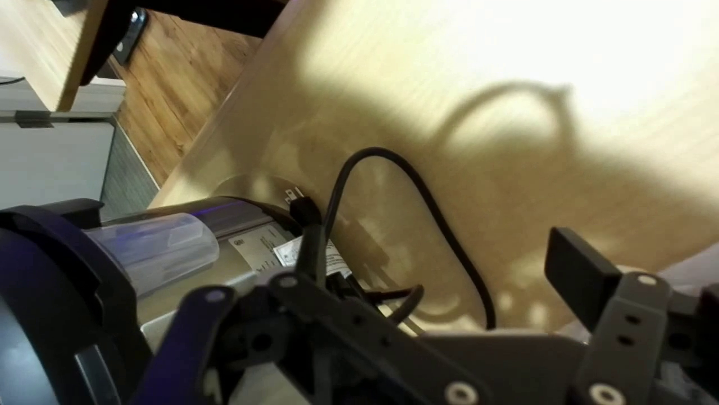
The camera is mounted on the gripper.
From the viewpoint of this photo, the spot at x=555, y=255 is 6.1 inches away.
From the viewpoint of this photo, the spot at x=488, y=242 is 13.8 inches away.
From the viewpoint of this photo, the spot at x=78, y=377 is 8.2 inches away.
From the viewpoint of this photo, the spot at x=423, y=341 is 3.8 inches away.
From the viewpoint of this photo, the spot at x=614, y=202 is 11.8 inches away.
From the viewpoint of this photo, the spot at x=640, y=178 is 11.4 inches away.
